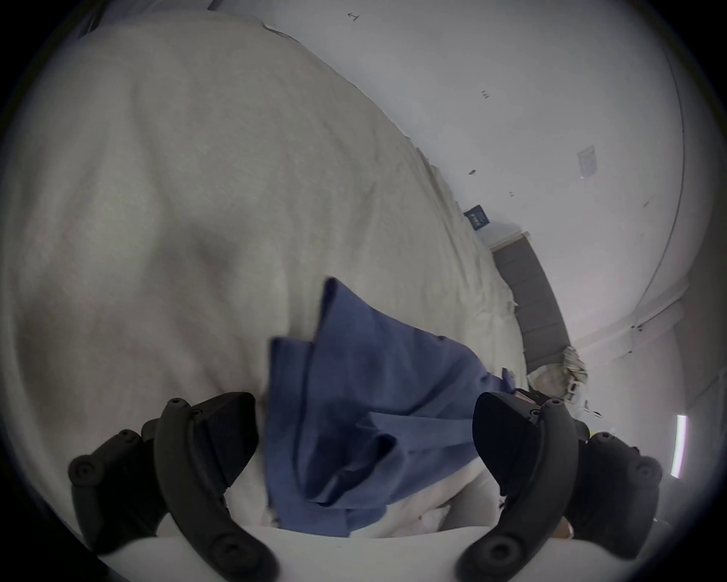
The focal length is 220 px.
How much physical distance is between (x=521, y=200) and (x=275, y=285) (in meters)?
1.48

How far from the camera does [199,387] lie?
72mm

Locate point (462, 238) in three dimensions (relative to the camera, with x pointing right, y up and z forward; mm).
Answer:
(304, 166, 613)

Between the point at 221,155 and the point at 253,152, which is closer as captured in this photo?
the point at 221,155

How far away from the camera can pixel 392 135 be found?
1.799 ft

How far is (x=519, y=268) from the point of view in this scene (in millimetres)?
1093

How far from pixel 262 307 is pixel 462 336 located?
0.32 m

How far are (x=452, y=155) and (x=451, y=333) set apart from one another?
1.02 metres

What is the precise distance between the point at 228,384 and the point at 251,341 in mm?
25

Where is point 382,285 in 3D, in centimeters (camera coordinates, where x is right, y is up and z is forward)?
(1.7, 0.6, 20.3)

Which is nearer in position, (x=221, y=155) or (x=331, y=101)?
(x=221, y=155)

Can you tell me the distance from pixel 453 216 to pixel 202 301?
2.416ft

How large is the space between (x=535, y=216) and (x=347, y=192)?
1.51 metres

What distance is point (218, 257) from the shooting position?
98mm

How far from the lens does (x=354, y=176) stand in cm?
23.8

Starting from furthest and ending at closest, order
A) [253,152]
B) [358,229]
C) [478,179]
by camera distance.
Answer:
[478,179]
[358,229]
[253,152]

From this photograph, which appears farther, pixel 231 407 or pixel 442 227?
pixel 442 227

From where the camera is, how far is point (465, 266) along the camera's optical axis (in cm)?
50.2

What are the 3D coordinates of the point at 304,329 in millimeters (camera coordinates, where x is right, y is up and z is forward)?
(-36, -23, 126)

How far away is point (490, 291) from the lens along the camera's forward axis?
2.197 ft

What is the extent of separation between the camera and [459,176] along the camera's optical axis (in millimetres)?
995

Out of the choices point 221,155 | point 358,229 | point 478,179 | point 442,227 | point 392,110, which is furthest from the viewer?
point 478,179

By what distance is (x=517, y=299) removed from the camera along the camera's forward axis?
102.4 cm
